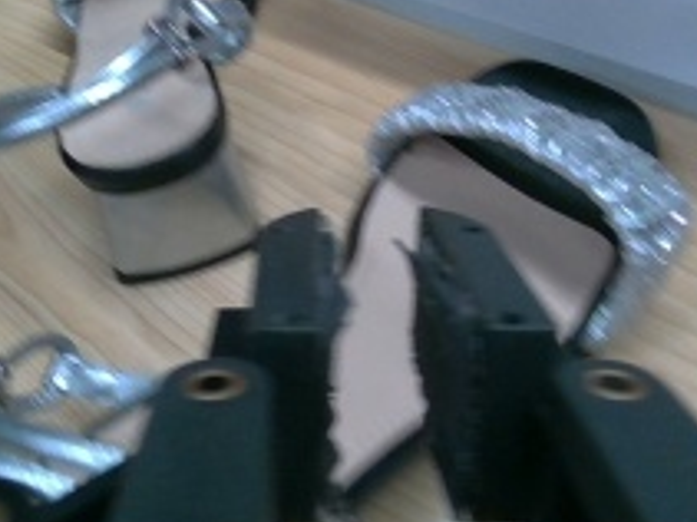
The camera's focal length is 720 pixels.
The point at (x=474, y=113) — depth? Roughly is fine.
=> 0.21 m
How far does the camera sit from the point at (x=180, y=94)? Roughly is fine.
=> 0.22 m
Does the point at (x=599, y=67) appear deeper in the image than the point at (x=351, y=378)? True or false?
=> True
